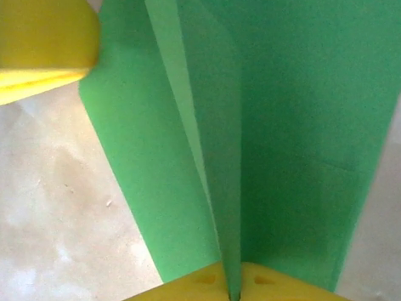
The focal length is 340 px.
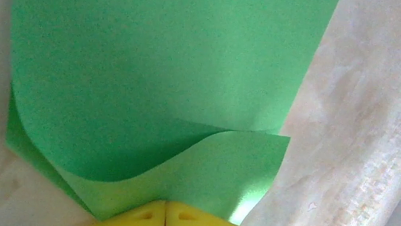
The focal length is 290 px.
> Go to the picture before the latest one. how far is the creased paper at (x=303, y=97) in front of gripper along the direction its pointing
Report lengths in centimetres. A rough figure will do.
approximately 2 cm
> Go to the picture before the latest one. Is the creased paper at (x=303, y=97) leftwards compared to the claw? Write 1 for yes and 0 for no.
0
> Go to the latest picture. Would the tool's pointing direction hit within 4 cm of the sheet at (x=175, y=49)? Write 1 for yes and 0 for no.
0
